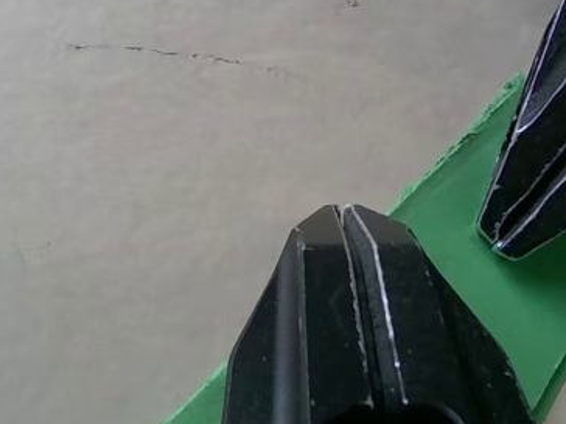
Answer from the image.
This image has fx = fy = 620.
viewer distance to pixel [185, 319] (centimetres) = 9.7
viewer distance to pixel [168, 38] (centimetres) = 12.5
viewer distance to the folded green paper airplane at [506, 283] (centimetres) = 10.3
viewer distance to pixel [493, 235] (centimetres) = 10.3
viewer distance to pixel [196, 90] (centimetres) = 11.9
